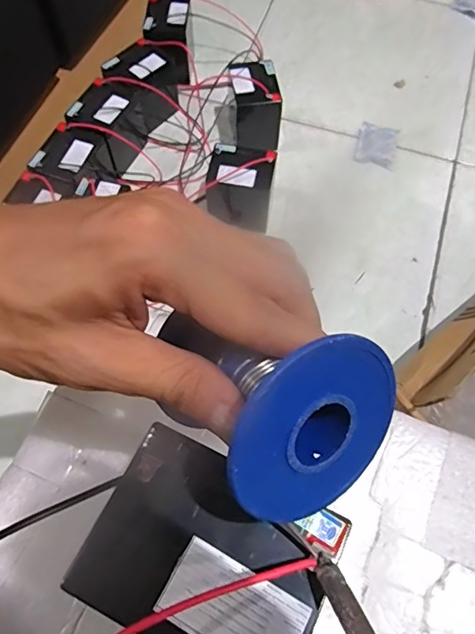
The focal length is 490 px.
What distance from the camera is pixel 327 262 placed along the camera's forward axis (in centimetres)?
71.5

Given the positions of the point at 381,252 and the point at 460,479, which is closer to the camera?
the point at 460,479

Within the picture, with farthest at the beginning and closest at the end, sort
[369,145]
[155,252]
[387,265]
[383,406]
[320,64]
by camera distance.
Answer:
[320,64]
[369,145]
[387,265]
[383,406]
[155,252]

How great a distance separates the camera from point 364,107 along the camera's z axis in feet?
2.76

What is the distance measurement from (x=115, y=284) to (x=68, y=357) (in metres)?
0.03

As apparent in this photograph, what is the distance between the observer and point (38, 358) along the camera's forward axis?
15.5cm

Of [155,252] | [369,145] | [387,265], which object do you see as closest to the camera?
[155,252]

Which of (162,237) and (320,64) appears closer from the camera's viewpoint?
(162,237)

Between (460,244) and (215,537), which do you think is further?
(460,244)

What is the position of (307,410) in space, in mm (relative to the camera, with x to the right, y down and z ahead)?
(21, 28, 145)

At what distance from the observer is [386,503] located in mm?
284

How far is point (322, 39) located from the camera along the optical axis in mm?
907

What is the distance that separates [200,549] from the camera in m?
0.19

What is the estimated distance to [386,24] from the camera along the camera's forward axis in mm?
928

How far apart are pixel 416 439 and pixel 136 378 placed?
20.3 centimetres

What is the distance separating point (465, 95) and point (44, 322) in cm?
91.2

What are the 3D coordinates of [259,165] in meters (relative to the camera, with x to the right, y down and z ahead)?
(0.029, -0.202, 0.660)

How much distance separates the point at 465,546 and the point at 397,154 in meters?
0.66

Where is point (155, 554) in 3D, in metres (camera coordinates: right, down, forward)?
(-0.031, 0.089, 0.186)

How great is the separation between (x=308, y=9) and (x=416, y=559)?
98.7 centimetres

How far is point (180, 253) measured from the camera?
14.7 centimetres

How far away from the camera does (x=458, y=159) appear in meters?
0.78

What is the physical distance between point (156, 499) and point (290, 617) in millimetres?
65
